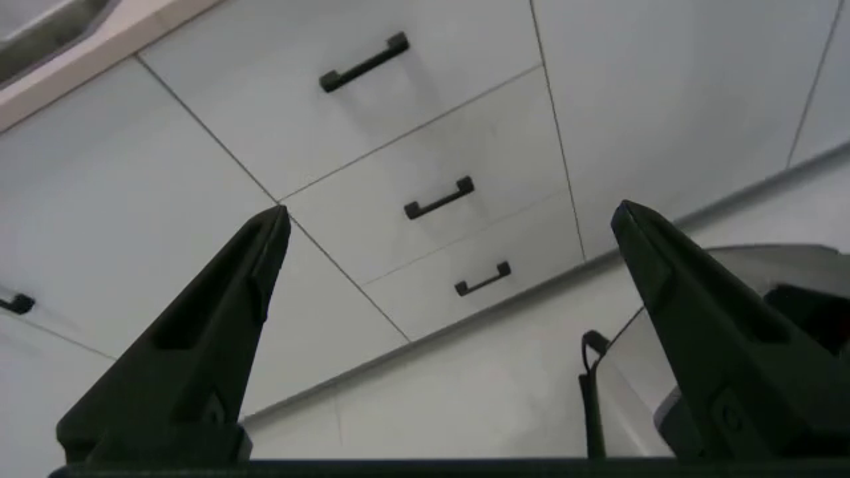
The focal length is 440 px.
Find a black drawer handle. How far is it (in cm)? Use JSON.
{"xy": [332, 80], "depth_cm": 45.8}
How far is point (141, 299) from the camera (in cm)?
60.8
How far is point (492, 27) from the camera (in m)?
0.478
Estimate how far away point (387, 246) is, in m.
0.656
